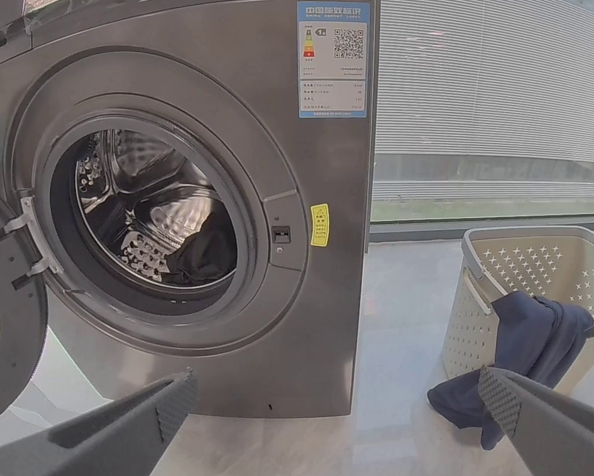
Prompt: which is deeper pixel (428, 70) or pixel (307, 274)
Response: Pixel (428, 70)

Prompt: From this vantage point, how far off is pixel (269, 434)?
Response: 57.5 cm

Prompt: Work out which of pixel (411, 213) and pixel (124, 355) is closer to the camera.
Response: Pixel (124, 355)

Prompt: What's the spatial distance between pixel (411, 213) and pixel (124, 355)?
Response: 111.9 cm

